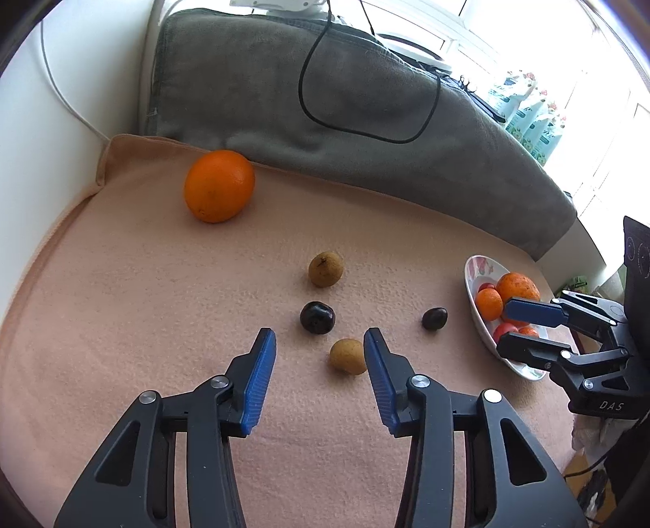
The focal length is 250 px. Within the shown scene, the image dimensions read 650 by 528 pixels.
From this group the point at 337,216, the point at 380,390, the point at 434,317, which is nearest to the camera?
the point at 380,390

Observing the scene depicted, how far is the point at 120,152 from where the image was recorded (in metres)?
0.189

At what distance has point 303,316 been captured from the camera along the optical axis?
0.170m

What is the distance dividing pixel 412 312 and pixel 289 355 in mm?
123

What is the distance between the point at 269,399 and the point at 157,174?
10.09 inches

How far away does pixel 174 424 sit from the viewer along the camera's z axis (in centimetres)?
6.0

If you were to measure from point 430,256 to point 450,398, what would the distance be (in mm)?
244

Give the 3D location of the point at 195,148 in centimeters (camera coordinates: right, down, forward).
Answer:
(-14.7, -14.2, 24.1)

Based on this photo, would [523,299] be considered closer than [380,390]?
No

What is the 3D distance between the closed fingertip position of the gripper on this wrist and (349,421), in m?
0.065

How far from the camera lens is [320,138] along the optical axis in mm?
261

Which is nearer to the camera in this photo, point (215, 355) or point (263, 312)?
point (215, 355)

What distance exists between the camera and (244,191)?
0.209 meters

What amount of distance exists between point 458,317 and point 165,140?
38.0cm

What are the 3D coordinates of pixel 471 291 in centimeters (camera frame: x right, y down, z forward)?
(17.2, 2.4, 24.6)

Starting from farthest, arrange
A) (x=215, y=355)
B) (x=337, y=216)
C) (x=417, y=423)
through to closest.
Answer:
(x=337, y=216) > (x=215, y=355) > (x=417, y=423)

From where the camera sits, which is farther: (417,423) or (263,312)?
(263,312)

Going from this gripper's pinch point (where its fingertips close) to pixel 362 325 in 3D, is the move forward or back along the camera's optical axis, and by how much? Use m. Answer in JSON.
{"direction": "forward", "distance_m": 0.063}

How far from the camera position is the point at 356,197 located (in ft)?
1.024

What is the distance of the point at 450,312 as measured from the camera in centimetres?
23.6

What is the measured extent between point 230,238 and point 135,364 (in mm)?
132

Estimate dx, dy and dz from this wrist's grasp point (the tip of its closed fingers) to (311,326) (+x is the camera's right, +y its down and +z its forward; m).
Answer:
(-0.006, 0.004, 0.039)

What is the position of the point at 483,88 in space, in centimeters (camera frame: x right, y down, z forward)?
(38.9, -43.3, 37.8)

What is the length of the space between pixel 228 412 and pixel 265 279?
0.435 feet

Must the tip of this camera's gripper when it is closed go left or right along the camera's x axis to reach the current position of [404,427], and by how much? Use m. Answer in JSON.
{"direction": "right", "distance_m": 0.026}

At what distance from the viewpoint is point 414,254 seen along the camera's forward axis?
0.278 metres

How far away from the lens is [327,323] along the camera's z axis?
0.559 feet
